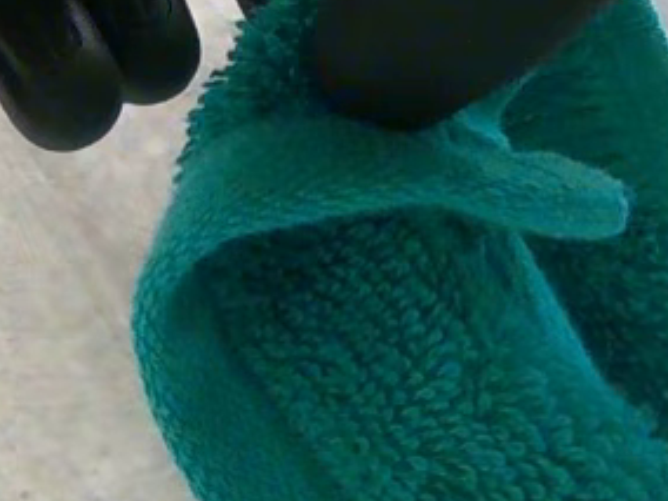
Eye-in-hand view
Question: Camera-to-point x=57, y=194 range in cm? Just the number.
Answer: 74.2

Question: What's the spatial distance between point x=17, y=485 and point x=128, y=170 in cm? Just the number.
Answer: 26.8

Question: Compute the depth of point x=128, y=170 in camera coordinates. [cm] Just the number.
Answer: 77.0

